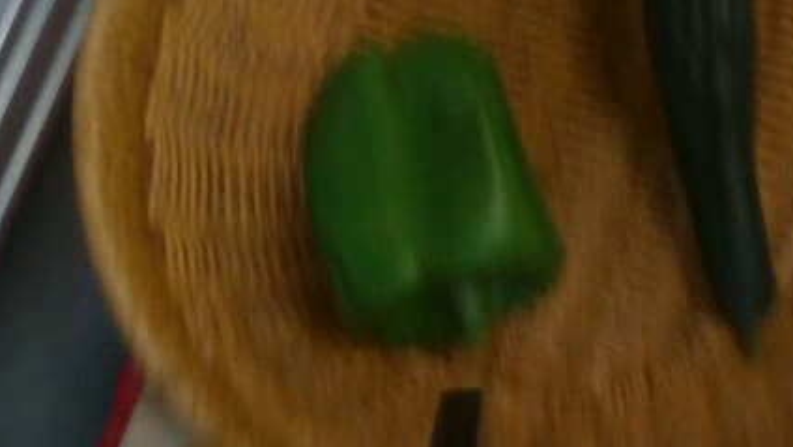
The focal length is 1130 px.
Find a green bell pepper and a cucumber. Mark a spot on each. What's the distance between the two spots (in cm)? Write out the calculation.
Green bell pepper: pixel (423, 212), depth ≈ 31.8 cm
Cucumber: pixel (696, 36), depth ≈ 32.7 cm
Offset in the image plane ≈ 9.3 cm
Depth offset = 32.7 - 31.8 = 0.9 cm
Distance = √(offset in the image plane² + depth offset²) = √(9.3² + 0.9²) = 9.3 cm
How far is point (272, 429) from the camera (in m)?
0.329
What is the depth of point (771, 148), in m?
0.356
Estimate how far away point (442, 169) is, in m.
0.321
